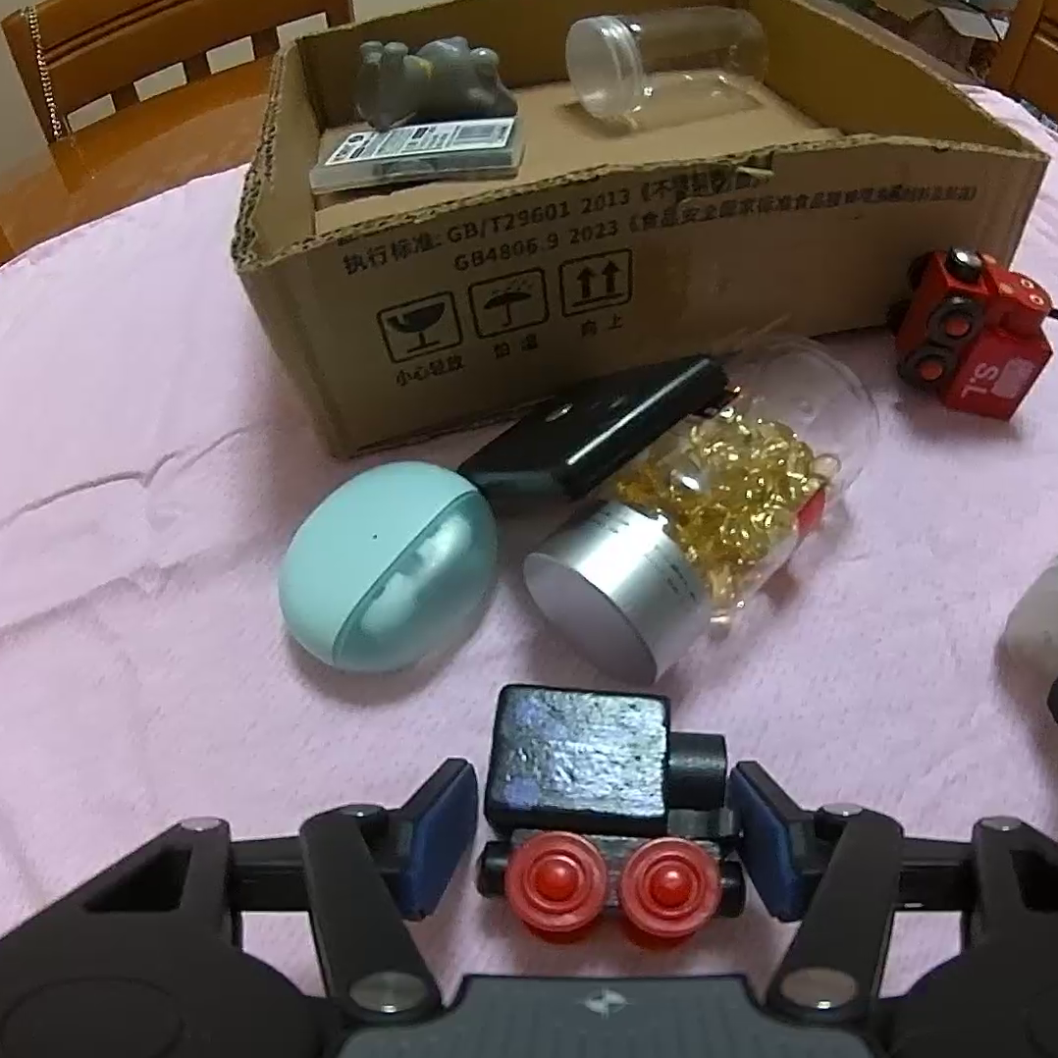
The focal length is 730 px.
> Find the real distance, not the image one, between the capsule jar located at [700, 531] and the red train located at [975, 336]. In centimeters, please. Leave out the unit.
12.4
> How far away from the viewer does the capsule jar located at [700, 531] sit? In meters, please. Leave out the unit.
0.156
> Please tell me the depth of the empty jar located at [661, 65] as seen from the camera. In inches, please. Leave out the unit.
11.1
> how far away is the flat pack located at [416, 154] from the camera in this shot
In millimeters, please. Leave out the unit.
251
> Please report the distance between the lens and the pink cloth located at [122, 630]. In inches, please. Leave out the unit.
7.2
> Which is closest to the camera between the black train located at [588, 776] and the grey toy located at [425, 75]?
black train
